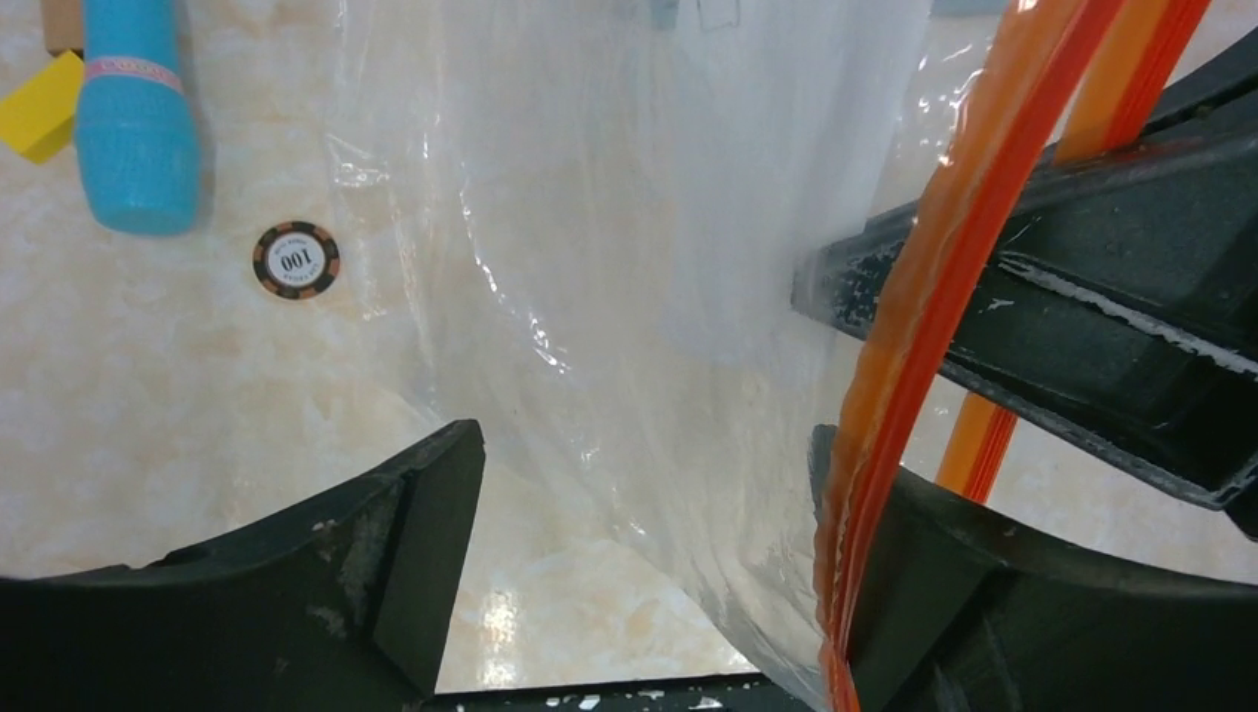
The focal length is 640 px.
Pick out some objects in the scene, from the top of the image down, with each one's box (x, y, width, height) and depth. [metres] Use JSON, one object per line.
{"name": "blue bottle", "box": [74, 0, 126, 236], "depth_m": 0.272}
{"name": "yellow block", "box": [0, 52, 85, 111], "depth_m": 0.292}
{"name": "black poker chip", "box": [252, 221, 88, 79], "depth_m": 0.318}

